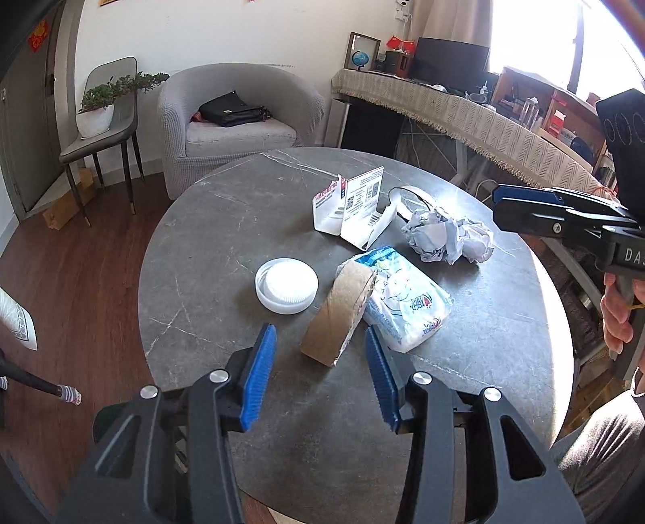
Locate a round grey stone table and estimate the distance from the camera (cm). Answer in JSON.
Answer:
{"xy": [242, 202], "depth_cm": 23.2}

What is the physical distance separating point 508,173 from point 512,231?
111.4cm

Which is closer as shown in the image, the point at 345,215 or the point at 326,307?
the point at 326,307

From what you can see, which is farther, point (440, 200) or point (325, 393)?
point (440, 200)

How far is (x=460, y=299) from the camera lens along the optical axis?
0.187 meters

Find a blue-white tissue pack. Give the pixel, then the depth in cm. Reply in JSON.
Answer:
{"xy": [407, 310], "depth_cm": 14.2}

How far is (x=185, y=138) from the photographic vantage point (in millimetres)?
763

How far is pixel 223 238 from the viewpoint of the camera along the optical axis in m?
0.191

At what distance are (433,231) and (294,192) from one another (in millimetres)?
151

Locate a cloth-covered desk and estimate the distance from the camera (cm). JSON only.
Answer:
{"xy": [464, 109], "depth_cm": 70.5}

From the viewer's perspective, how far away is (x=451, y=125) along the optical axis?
2.579 feet

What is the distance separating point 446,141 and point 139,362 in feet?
6.019

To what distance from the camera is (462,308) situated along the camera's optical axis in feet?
0.590

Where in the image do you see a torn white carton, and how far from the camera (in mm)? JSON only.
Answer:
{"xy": [355, 206], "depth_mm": 208}

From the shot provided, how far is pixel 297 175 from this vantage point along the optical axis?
290 millimetres

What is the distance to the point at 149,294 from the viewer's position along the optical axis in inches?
5.56

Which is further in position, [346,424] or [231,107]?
[231,107]

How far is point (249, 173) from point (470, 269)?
0.273 meters

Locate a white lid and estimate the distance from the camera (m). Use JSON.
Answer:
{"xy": [286, 285], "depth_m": 0.150}

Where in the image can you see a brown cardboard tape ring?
(339, 319)

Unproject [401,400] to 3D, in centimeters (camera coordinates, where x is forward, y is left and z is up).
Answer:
(6.9, -2.6, -4.3)

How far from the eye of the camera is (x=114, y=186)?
113.9 centimetres

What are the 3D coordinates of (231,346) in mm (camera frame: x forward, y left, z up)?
(130, 51, -45)
